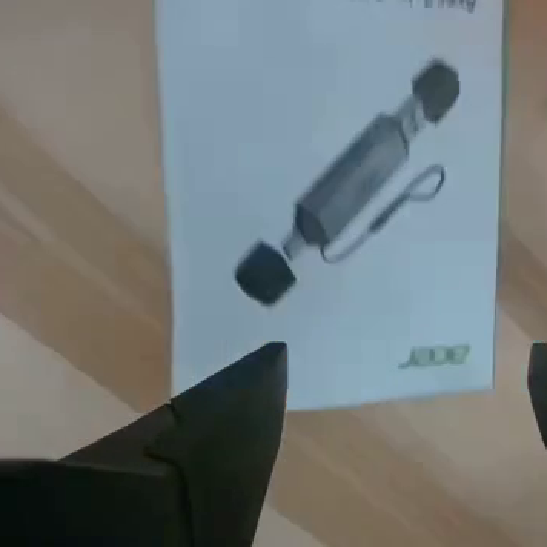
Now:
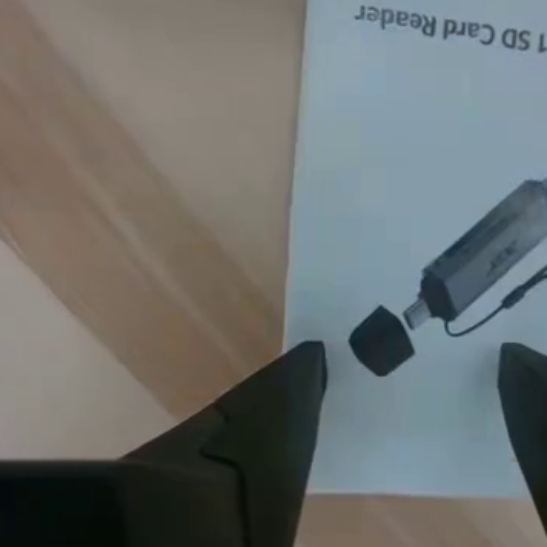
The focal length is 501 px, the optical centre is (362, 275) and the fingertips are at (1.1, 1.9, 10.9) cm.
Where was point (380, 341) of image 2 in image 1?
[263, 274]
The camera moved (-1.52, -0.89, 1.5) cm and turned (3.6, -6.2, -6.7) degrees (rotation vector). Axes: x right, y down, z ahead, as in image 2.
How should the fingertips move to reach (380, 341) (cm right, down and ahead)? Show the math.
Match in image 1: (263, 274)
Lens distortion: small
Without the rotation = (263, 274) rotated by (-3.6, 6.2, 6.7) degrees = (317, 297)
Parallax in x = 317 − 380 = -63 px
Pixels from centre = 317 − 362 = -45 px
Depth = (focal length × move right − pixels from centre × move ahead) ÷ parallax = (501 × (-1.52) − (-45) × 1.5) ÷ (-63) = (-761.52 − (-67.5)) ÷ (-63) = -694.02 ÷ (-63) = 11.0 cm
Right of the camera = (x − centre x) × depth ÷ focal length = (380 − 362) × 11.0 ÷ 501 = 0.4 cm
Down from the camera = (y − centre y) × depth ÷ focal length = (341 − 275) × 11.0 ÷ 501 = 1.4 cm
From the fingertips = (right, down, depth) − fingertips = (0.4, 1.4, 11.0) − (1.1, 1.9, 10.9) = (-0.7, -0.5, 0.1) cm
Between the fingers? yes
